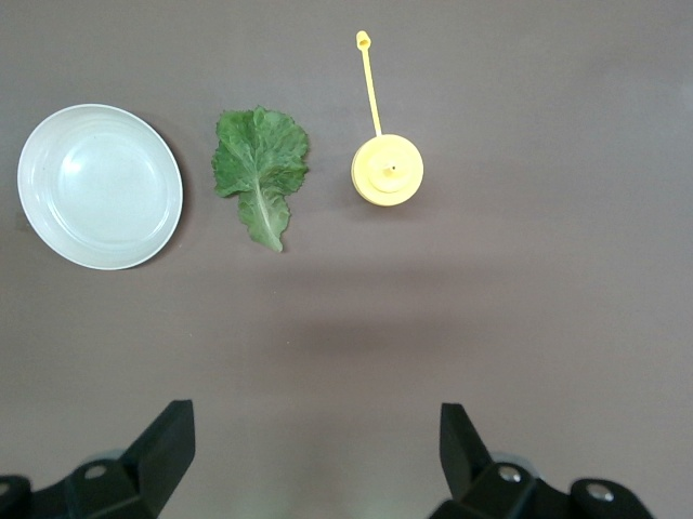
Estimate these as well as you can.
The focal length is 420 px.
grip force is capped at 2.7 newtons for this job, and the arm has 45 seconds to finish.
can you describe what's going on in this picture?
it's a top-down view of a plain greyish surface with a white round plate on the left, a green lettuce leaf next to it, and a round yellow item with a long thin handle to the right. two black gripper fingers poke in from the bottom corners. nothing is being held right now.
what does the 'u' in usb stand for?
universal
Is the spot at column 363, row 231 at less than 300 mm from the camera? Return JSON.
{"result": false}
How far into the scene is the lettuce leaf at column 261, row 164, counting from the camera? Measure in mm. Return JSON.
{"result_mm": 505}
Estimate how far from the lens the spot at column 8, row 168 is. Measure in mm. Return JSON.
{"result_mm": 520}
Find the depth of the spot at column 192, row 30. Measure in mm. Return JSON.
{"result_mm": 494}
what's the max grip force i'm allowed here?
the grip force is capped at 2.7 newtons.
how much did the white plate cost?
can't tell from a photo
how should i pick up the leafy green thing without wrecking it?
grip it lightly near the thick pale stem so the soft leafy part doesn't tear or get crushed.
